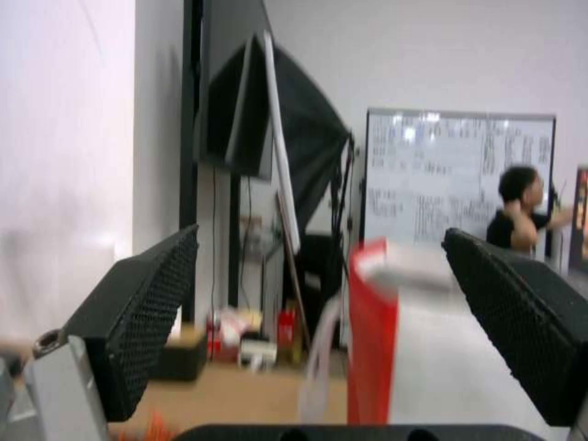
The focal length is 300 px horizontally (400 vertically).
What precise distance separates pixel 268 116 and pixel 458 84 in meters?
2.028

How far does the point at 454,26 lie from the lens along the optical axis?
2610 mm

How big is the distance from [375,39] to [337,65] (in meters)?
0.382

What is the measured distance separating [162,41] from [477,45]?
108.07 inches

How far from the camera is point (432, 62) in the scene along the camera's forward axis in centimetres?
263.6

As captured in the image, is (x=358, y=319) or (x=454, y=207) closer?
(x=358, y=319)

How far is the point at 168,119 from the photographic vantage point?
3.024ft

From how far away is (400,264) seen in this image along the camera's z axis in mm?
420

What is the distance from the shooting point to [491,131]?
2419mm

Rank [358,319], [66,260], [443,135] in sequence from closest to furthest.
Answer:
1. [358,319]
2. [66,260]
3. [443,135]

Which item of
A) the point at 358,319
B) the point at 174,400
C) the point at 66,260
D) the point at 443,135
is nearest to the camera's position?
the point at 358,319

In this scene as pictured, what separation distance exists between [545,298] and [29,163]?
1070mm

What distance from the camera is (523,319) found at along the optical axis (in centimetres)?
7.8

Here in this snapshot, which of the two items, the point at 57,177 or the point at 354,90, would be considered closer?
the point at 57,177

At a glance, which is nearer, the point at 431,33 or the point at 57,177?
the point at 57,177

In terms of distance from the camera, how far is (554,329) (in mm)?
68

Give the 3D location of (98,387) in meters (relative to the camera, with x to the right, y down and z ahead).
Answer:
(-0.046, 0.030, 0.070)

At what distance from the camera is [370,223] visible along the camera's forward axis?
98.35 inches

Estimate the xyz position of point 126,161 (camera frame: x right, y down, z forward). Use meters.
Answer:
(-0.442, -0.117, 0.776)

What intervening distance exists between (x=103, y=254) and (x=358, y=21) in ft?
8.753

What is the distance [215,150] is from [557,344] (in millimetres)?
835

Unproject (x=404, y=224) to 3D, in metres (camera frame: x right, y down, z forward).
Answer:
(0.921, 0.025, 2.475)

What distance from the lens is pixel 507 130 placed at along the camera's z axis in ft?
7.906
